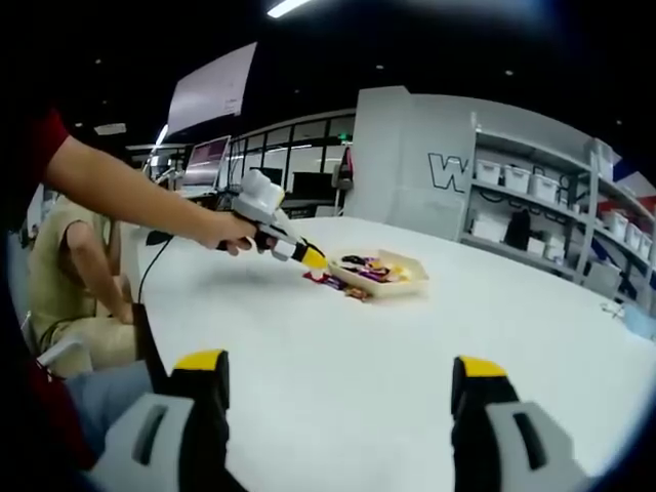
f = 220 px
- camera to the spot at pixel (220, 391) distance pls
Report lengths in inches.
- Somewhere near 2.8 in.
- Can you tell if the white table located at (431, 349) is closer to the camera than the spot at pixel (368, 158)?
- yes
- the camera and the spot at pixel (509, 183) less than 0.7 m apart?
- no
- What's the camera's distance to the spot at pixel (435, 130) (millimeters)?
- Maybe 2160 mm.
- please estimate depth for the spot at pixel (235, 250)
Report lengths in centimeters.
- The spot at pixel (235, 250) sits about 33.5 cm away.
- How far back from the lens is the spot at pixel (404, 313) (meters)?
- 0.315 m, roughly.
